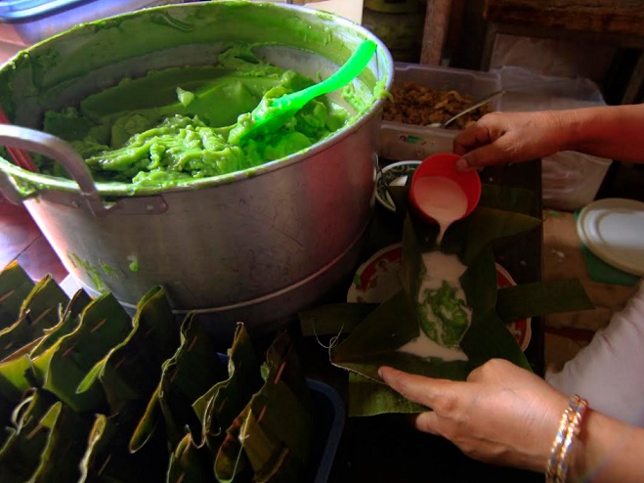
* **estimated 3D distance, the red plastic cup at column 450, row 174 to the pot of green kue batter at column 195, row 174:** 30.6 centimetres
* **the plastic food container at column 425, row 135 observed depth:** 89.8 centimetres
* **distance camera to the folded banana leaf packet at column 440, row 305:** 59.7 centimetres
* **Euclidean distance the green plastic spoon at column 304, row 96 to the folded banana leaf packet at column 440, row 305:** 24.9 centimetres
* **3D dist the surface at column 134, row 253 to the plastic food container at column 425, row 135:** 54.6 centimetres
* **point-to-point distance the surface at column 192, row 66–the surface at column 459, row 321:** 43.1 centimetres
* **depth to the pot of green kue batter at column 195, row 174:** 51.5 centimetres
